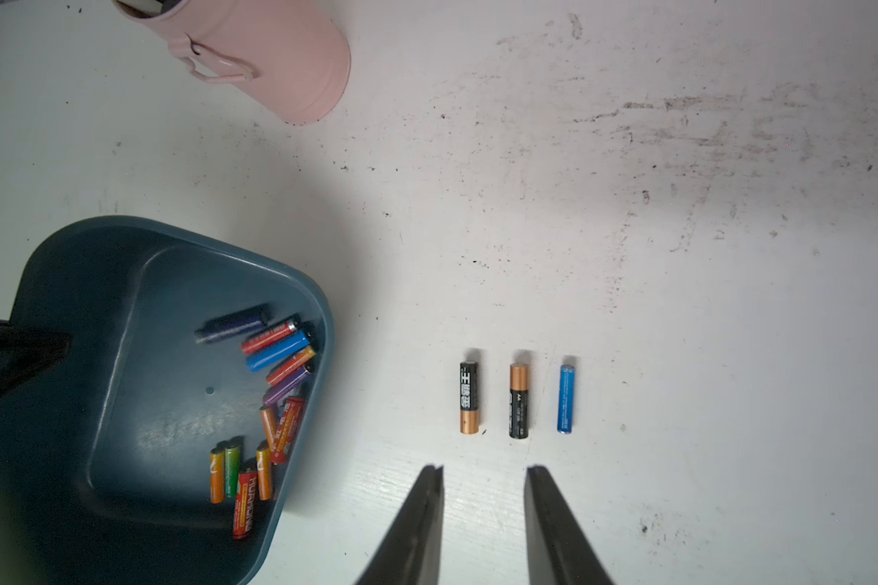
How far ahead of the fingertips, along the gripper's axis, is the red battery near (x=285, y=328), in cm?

17.5

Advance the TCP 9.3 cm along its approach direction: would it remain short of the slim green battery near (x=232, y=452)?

Yes

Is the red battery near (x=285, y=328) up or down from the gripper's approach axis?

down

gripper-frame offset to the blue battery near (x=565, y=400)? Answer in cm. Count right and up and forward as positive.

+6.1, -7.7, +11.5

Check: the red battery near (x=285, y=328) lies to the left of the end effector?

Yes

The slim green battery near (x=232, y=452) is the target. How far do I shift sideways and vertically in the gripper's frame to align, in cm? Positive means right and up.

-21.1, -15.3

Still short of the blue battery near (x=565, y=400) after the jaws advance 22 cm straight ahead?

No

